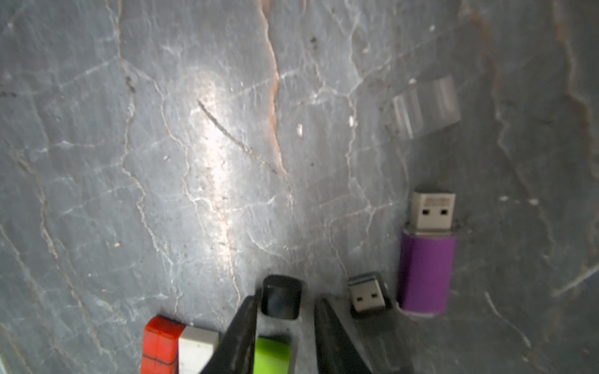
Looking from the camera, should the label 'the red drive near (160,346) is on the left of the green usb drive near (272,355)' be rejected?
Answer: no
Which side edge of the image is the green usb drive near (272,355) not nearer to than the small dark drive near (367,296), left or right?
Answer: right
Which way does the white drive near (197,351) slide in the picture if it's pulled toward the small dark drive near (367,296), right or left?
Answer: right
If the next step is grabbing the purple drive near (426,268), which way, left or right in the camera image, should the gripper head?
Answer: right
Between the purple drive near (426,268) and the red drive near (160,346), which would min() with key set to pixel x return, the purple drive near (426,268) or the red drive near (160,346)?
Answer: the red drive
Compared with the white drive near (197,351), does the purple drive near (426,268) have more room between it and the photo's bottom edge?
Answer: yes
